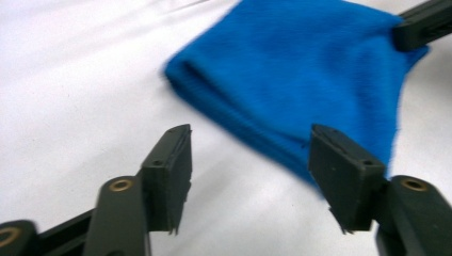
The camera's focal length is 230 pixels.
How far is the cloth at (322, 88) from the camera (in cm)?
16.7
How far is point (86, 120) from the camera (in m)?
0.150
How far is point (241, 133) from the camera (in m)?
0.158
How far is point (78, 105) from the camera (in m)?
0.154
